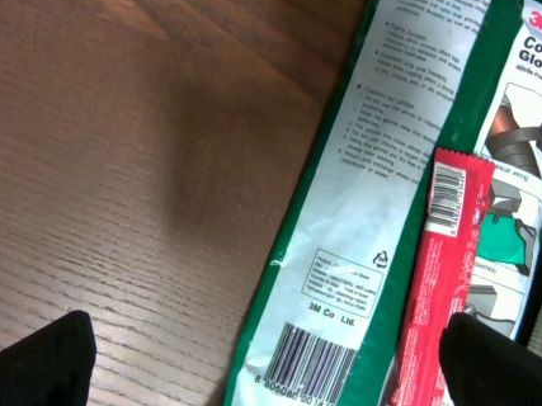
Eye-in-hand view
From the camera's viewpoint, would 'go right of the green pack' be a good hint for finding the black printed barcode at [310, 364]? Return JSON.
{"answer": "no"}
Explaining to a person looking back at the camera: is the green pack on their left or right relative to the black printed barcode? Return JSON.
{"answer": "left"}
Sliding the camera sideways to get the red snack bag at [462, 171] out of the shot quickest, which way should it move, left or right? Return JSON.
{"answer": "left"}
